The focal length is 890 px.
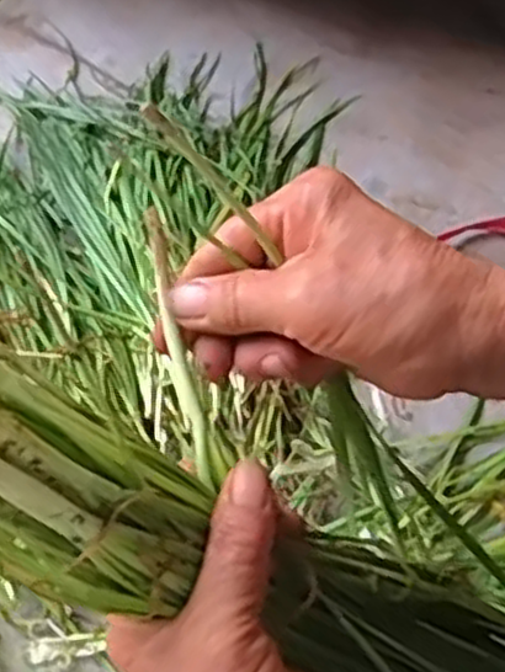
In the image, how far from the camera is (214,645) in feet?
1.000

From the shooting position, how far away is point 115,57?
3.549 ft

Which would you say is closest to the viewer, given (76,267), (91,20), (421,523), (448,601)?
(448,601)

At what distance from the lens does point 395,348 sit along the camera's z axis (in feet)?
1.000

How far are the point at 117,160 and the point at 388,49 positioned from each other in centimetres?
37.1

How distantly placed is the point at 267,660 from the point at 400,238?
15.1 centimetres

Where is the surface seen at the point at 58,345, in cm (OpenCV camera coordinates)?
(-18.6, 0.8, 84.3)

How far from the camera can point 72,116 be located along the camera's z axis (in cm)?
100.5

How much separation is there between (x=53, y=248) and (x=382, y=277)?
64.8 centimetres

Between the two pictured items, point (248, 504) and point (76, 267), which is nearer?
point (248, 504)

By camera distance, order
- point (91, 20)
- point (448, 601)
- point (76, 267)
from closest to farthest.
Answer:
point (448, 601)
point (76, 267)
point (91, 20)

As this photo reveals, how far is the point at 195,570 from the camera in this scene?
1.043ft

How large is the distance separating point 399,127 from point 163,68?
11.54 inches

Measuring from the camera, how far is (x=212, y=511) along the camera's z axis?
331 mm

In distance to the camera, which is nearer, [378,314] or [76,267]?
[378,314]

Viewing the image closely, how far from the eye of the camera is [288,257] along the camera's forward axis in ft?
1.091

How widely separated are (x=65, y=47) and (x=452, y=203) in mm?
506

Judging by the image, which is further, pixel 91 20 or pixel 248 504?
pixel 91 20

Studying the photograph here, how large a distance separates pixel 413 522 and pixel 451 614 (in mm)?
384

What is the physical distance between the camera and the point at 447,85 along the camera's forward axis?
3.471 feet

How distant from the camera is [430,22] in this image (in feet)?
3.621

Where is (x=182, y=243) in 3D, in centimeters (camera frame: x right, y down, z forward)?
(-7.2, -9.6, 90.2)

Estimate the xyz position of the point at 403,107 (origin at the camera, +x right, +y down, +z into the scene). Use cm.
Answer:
(17.4, -26.6, 103.6)
